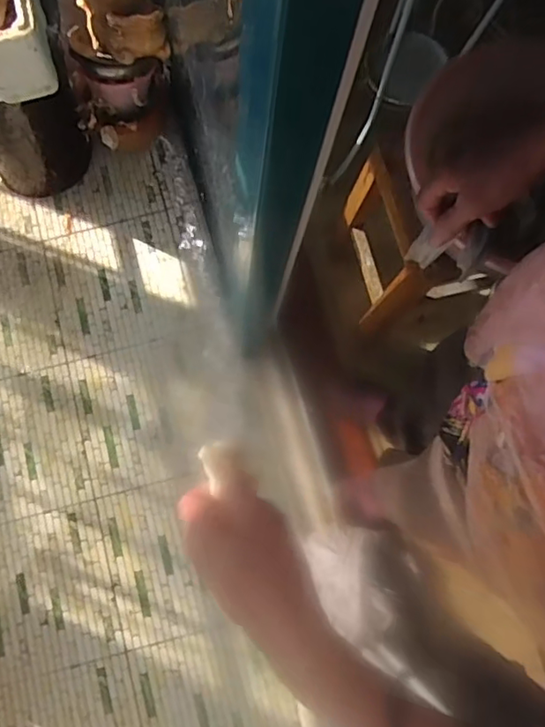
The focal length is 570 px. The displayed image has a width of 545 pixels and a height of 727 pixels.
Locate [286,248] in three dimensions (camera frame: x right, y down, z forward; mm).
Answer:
(23, -256, 1269)

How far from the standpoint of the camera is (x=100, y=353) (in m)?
1.246

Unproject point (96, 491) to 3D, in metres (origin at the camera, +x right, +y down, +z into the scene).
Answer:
(-0.377, 0.268, 1.188)

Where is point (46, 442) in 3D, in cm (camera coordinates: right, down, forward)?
(-49.2, 17.0, 119.5)

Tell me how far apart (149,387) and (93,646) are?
1.733 ft

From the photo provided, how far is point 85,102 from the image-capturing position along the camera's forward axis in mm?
1175

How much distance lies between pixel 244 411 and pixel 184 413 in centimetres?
13.4

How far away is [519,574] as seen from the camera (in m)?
0.398

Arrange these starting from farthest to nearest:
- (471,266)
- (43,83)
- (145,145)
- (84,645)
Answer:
(145,145) → (84,645) → (43,83) → (471,266)

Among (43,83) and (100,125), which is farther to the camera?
(100,125)

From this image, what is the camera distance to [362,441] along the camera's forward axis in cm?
125.5

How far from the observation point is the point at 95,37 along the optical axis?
1.105m

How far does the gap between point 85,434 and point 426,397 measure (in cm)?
69.3

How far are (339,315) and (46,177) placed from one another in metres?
0.730

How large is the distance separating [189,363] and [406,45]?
0.797m

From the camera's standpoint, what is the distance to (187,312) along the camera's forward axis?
129.3 cm

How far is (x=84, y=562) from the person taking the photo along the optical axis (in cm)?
116.7

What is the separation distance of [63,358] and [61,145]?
1.594 feet

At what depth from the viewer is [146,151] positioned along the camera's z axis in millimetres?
1313

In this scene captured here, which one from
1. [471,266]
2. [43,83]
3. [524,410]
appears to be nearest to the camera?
[524,410]

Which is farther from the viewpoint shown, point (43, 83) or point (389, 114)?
point (389, 114)

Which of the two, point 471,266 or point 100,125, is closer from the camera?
point 471,266

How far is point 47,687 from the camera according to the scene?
110.5 cm
